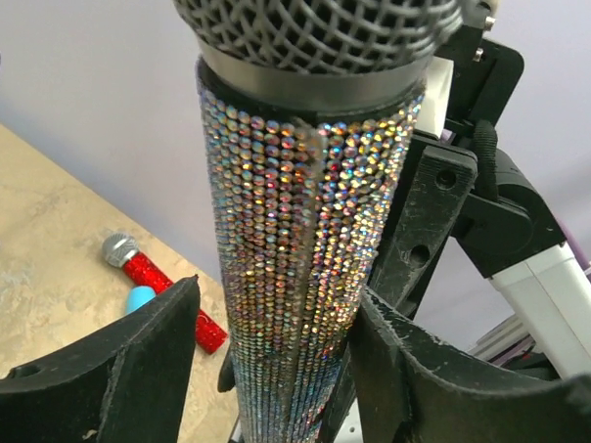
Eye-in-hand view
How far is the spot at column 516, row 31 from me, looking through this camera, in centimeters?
Around 49.6 centimeters.

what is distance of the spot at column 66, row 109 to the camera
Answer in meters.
Around 0.684 meters.

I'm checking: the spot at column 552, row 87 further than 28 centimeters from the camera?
Yep.

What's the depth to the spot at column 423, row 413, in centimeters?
Around 6.3 centimeters.

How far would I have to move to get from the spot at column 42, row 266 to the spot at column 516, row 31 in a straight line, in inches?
Around 26.4 inches.

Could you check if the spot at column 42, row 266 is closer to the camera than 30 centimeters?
Nope.

